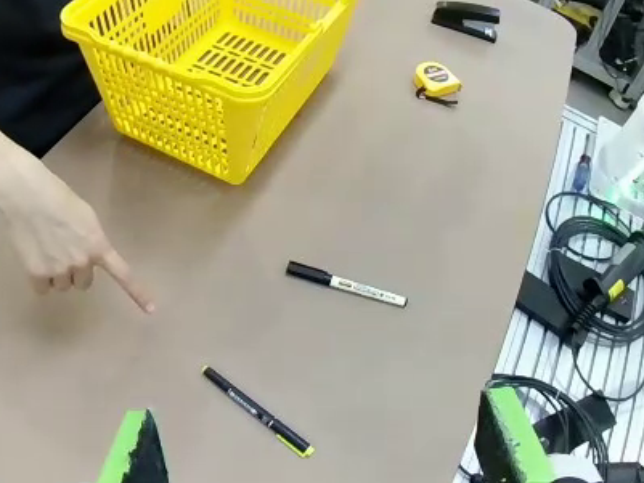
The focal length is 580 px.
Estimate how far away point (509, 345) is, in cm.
77.4
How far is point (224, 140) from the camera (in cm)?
61.1
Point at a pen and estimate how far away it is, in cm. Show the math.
Position in the image: (256, 411)
Opposite edges: (204, 367), (310, 454)
Span in pixels = sqrt((310 - 204)^2 + (454 - 367)^2) = 137 px
True span ≈ 13.3 cm
Depth = focal length * true span / span in pixels = 580 * 13.3 / 137 = 56.3 cm
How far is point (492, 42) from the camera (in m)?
0.933
